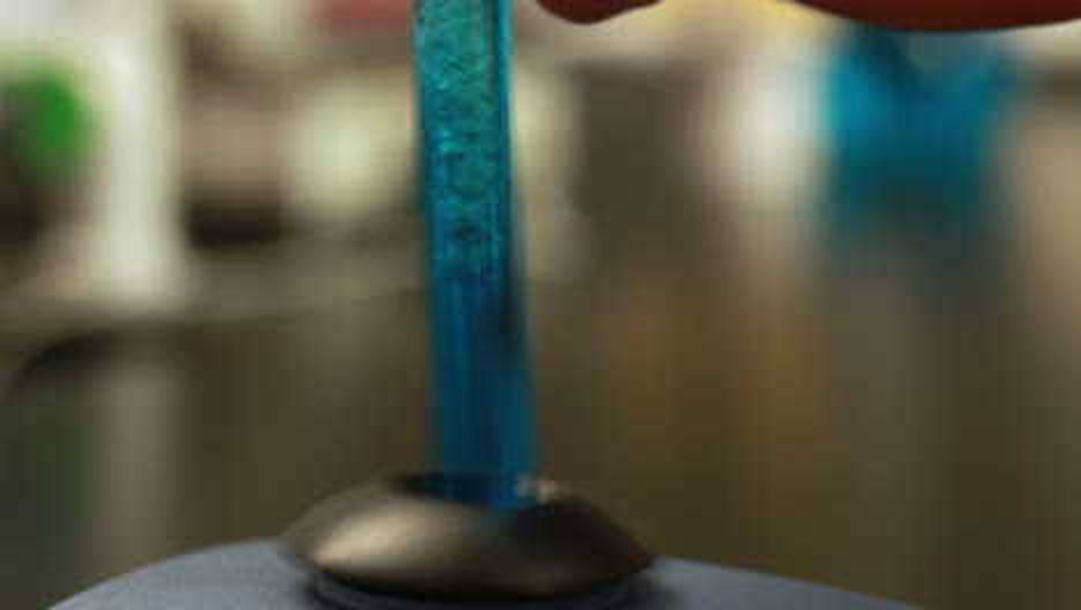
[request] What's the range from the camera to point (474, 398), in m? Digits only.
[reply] 0.304
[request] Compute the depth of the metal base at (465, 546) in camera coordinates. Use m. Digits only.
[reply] 0.302
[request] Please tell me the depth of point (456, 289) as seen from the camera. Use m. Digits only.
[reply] 0.304
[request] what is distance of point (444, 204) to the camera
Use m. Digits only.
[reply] 0.304
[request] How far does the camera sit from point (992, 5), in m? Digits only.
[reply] 0.305
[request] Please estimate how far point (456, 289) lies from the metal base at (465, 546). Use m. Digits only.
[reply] 0.034
